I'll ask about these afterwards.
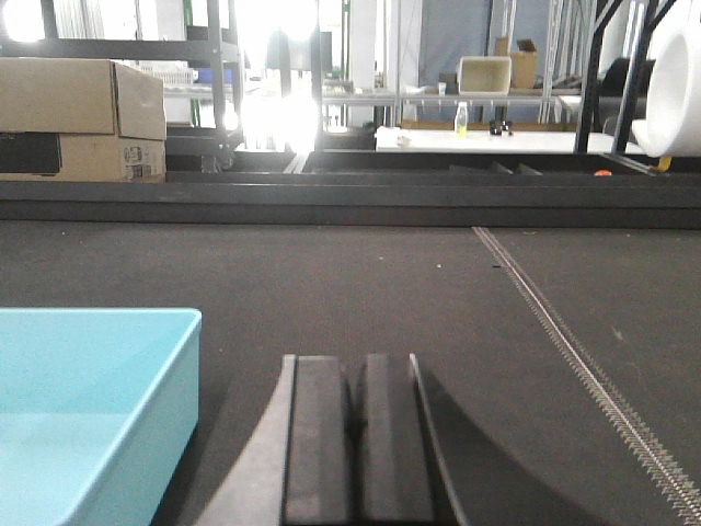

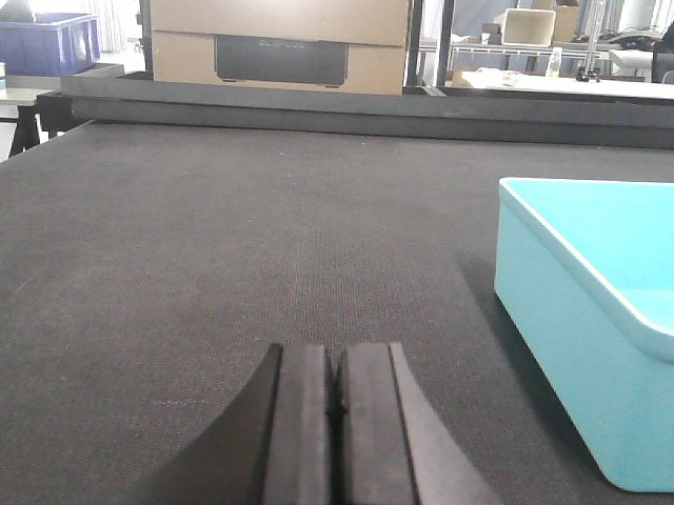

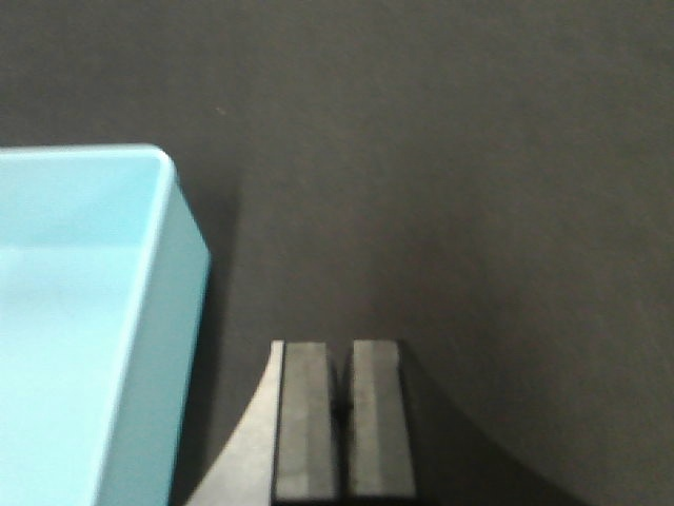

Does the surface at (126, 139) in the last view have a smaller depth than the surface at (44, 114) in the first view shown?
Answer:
yes
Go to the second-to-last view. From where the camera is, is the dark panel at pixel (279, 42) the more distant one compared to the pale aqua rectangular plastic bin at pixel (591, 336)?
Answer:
yes
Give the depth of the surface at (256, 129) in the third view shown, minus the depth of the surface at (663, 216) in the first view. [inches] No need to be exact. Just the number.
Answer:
-24
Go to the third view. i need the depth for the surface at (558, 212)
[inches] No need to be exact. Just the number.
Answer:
13
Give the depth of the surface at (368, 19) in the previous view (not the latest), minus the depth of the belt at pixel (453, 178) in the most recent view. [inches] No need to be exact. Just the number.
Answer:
24
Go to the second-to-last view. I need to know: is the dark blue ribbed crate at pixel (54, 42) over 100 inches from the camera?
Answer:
no
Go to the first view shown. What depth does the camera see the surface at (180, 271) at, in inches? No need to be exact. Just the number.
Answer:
32
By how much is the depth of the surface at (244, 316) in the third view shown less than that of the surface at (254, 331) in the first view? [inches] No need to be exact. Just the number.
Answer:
12
